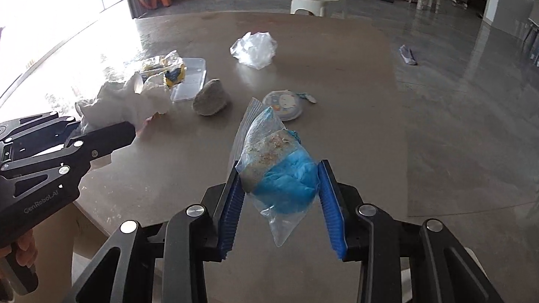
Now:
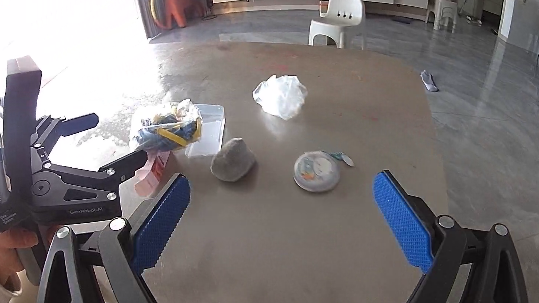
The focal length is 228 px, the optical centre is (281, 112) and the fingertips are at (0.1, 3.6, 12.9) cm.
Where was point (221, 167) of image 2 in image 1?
[200, 103]
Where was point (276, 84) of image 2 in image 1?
[250, 39]
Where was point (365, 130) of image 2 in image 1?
[329, 78]
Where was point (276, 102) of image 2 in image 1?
[250, 53]
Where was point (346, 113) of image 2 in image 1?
[313, 65]
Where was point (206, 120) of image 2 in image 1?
[190, 72]
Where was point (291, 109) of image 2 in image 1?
[263, 59]
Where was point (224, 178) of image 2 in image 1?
[202, 113]
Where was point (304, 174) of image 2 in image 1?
[270, 107]
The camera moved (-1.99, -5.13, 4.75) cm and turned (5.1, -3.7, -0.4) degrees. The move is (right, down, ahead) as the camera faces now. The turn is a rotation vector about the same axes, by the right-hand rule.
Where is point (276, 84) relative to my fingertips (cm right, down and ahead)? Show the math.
Match in image 1: (250, 39)
Lens distortion: too large to triangulate
Depth by eye: about 35.2 cm
Right of the camera: about -0.8 cm
Down from the camera: about -4.5 cm
From the fingertips = (right, down, depth) - fingertips = (-0.8, -4.5, 35.2) - (0.1, 3.6, 12.9) = (-0.9, -8.1, 22.3) cm
Between the fingers? no
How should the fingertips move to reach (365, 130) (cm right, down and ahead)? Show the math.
Match in image 1: (329, 78)
Lens distortion: too large to triangulate
Depth by eye: about 32.5 cm
Right of the camera: about 12.5 cm
Down from the camera: about 2.7 cm
From the fingertips = (right, down, depth) - fingertips = (12.5, 2.7, 32.5) - (0.1, 3.6, 12.9) = (12.4, -0.9, 19.6) cm
Between the fingers? no
